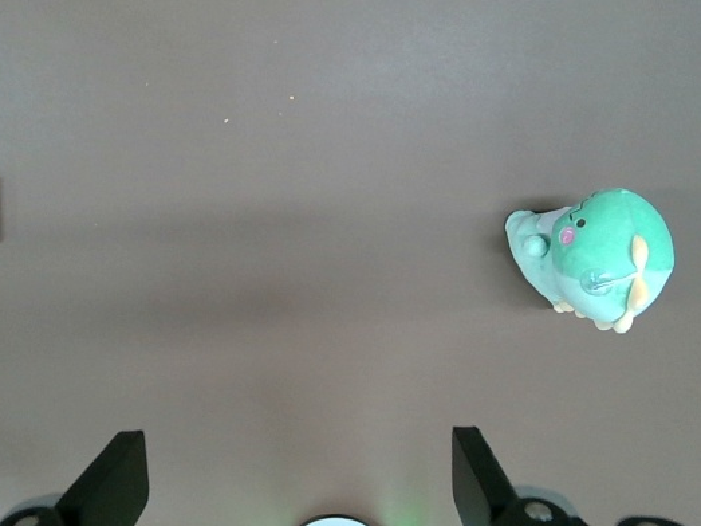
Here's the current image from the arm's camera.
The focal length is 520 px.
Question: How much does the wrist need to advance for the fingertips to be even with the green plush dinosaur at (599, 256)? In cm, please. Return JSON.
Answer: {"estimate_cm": 29.1}

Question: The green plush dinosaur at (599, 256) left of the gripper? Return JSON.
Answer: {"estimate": false}

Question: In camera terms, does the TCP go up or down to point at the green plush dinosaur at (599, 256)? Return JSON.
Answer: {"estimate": "up"}

